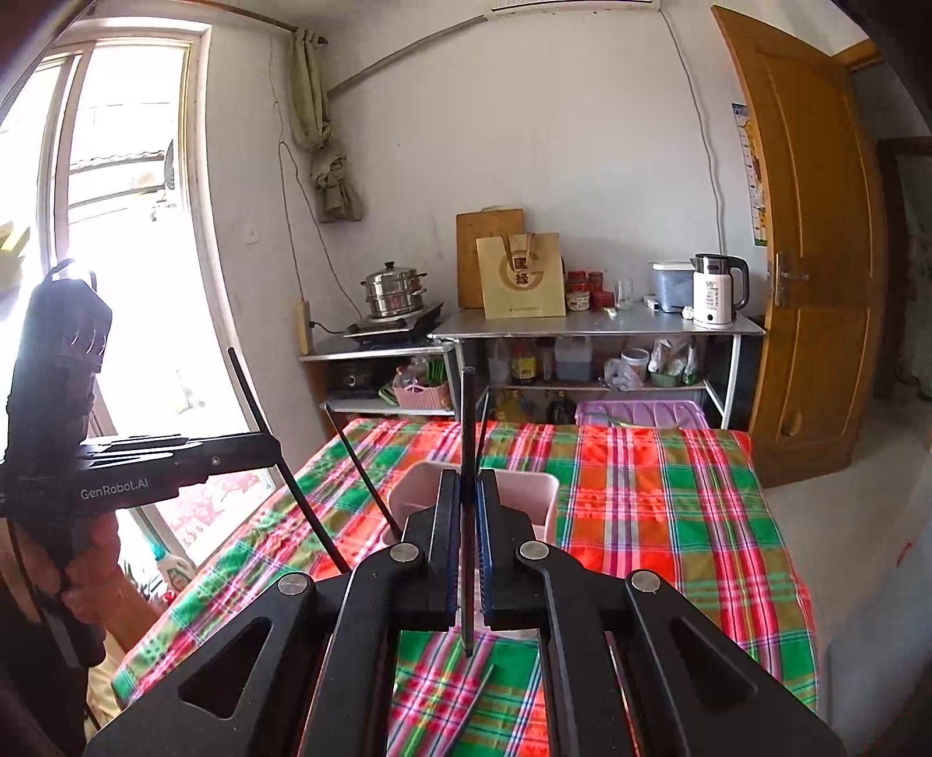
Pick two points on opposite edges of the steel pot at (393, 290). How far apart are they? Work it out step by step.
True size ≈ 24.2 cm
Edge pixels: (366, 298), (420, 281)
Size in pixels = √((420 − 366)² + (298 − 281)²) = 57 px
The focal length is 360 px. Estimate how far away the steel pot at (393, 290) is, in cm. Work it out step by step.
Distance from the camera = focal length × true size / size in pixels = 360 × 24.2 / 57 = 152.8 cm
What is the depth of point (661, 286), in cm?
119.1
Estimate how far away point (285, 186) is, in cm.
127.7
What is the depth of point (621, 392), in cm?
144.4
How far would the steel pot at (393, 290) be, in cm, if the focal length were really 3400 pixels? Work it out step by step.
Distance from the camera = focal length × true size / size in pixels = 3400 × 24.2 / 57 = 1443.5 cm
